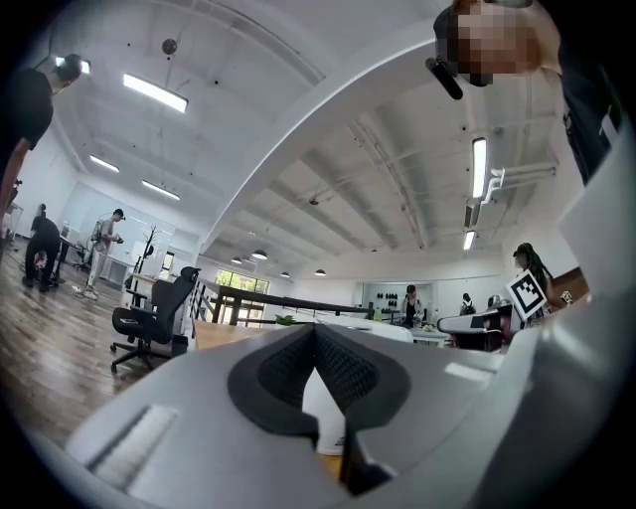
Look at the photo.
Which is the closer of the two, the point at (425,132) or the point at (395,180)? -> the point at (425,132)
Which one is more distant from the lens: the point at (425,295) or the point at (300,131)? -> the point at (425,295)
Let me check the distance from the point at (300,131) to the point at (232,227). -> 6.23 m
